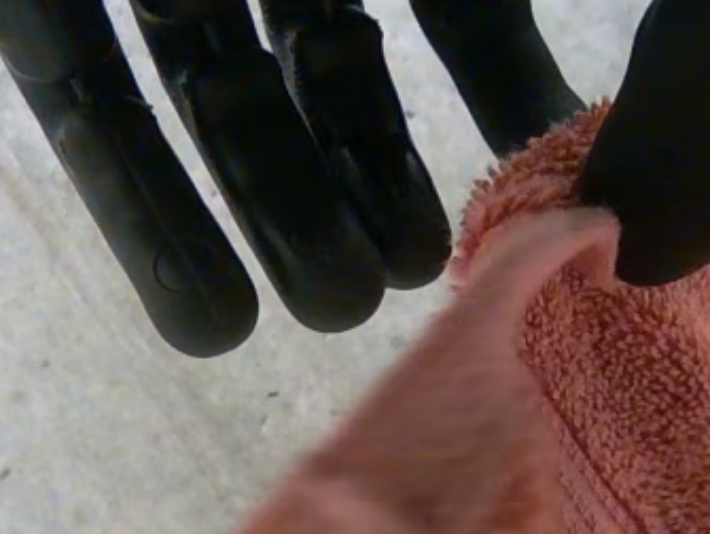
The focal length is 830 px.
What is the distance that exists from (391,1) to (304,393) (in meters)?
0.459

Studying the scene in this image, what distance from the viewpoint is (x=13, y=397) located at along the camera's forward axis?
680mm

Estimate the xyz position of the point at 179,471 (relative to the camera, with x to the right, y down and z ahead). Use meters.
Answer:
(-0.144, 0.169, 0.687)

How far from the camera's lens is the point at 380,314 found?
30.92 inches

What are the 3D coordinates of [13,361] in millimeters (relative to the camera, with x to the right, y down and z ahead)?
(-274, 78, 692)

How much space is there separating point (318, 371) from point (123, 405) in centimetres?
16.8

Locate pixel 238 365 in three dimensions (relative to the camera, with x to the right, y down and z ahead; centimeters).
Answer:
(-10.1, 8.7, 73.4)

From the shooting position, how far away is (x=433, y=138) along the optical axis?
2.889ft

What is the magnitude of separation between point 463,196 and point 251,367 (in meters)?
0.288

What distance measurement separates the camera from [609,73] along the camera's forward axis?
981 millimetres

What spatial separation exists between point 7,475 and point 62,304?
0.484ft

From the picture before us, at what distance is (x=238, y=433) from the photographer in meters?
0.710

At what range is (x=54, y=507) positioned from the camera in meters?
0.654

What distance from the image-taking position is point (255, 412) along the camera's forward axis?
0.721 metres

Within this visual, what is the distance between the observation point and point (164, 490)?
67.8 cm

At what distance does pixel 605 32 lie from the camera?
1003 millimetres
